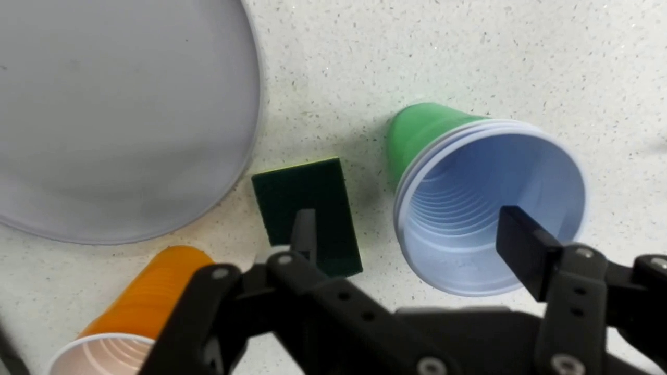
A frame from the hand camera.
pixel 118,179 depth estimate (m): 0.302
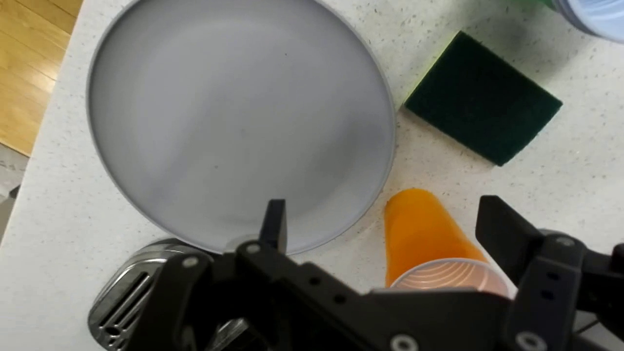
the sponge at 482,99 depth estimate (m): 0.289
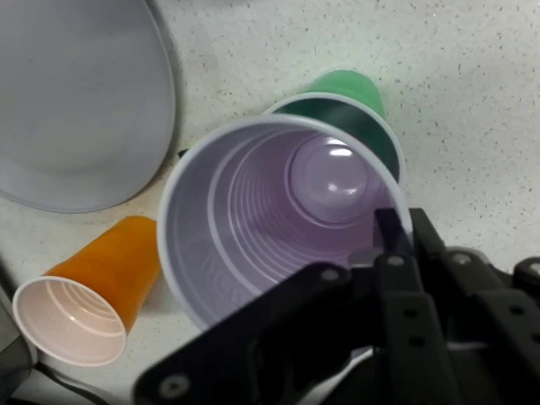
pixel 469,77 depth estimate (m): 0.336
